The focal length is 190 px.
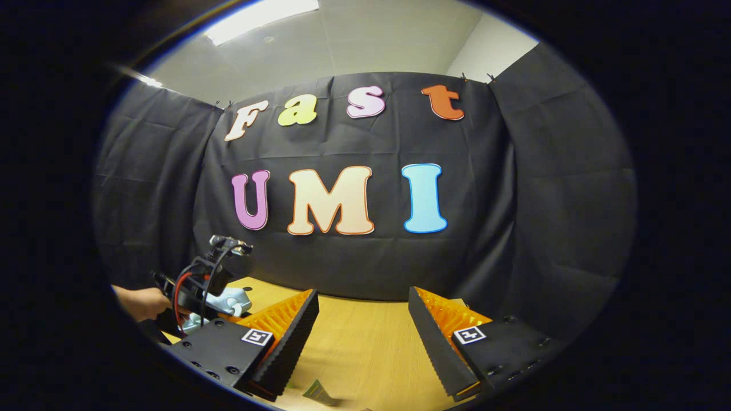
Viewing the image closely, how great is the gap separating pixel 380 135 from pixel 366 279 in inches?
26.75

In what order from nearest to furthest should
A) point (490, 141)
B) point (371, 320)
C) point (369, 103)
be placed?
1. point (371, 320)
2. point (490, 141)
3. point (369, 103)

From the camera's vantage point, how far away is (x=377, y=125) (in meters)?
0.71

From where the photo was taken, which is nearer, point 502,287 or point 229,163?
point 502,287

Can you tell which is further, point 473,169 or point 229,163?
point 229,163

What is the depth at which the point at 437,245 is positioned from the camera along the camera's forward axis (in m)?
0.65

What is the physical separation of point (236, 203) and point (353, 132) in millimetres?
682

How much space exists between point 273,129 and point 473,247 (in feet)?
3.65

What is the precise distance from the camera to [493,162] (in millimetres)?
614

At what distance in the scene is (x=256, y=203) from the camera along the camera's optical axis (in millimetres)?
723

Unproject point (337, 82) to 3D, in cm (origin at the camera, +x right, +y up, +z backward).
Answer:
(-14.9, 77.4, -72.9)

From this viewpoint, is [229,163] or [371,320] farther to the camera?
[229,163]

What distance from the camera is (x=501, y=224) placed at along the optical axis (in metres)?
0.61

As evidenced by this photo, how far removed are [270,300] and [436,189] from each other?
86.4 cm

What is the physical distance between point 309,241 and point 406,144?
604 mm

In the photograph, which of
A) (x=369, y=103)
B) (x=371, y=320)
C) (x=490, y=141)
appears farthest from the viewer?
(x=369, y=103)

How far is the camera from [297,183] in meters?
0.72

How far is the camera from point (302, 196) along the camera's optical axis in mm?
713

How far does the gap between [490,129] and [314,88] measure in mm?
923

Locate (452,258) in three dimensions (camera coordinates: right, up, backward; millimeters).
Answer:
(350, -219, -648)

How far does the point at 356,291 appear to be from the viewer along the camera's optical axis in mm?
693

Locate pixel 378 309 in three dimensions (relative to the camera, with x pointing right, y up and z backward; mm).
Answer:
(53, -444, -619)

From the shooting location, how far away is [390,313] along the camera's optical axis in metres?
0.58
